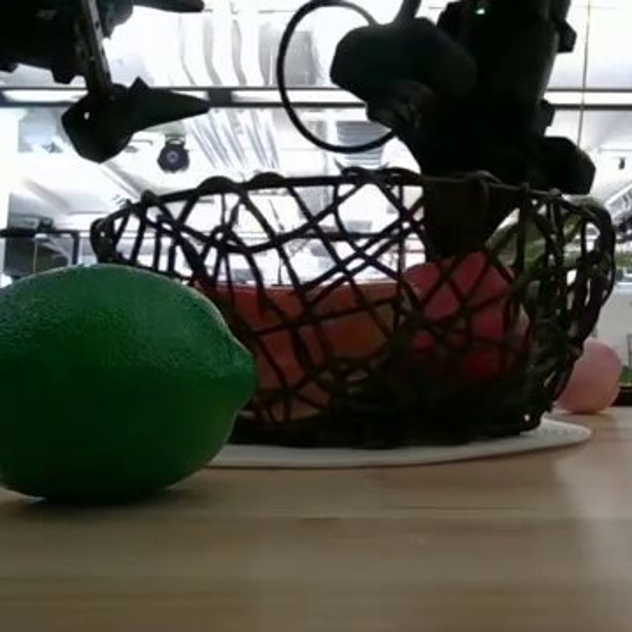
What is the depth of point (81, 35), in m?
0.408
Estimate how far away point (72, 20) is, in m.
0.389
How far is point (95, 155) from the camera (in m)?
0.462
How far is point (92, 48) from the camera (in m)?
0.416
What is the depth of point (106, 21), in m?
0.455
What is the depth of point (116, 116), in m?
0.433
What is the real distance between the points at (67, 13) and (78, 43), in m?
0.026
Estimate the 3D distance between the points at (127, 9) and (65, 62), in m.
0.094
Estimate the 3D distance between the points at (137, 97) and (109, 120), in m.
0.029
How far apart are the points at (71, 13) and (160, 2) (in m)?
0.086
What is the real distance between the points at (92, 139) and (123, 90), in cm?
4.6
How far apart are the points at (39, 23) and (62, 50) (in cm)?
2.9
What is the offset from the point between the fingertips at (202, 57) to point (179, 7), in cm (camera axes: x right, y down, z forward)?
-0.6, -1.6, -3.6
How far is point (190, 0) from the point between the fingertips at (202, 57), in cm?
4.2
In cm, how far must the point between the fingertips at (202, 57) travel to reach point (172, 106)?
4.6
